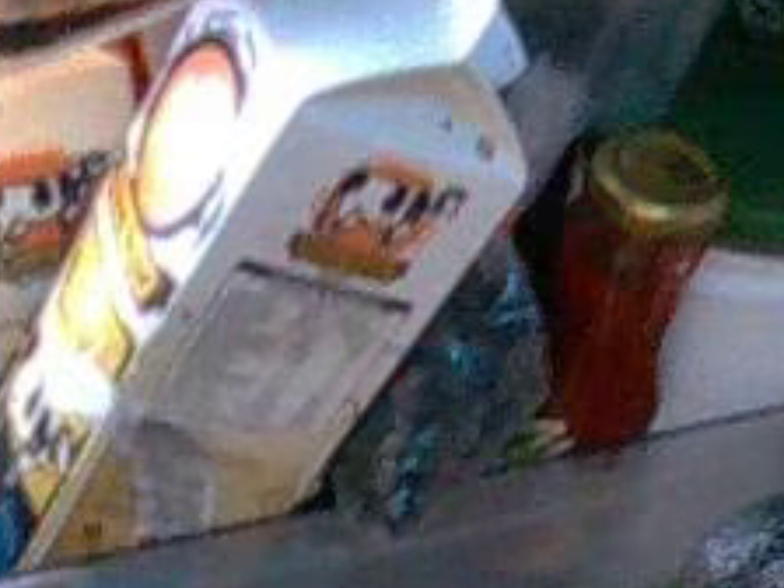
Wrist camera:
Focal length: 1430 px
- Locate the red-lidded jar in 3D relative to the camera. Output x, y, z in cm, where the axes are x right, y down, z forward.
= (12.4, -8.5, 37.8)
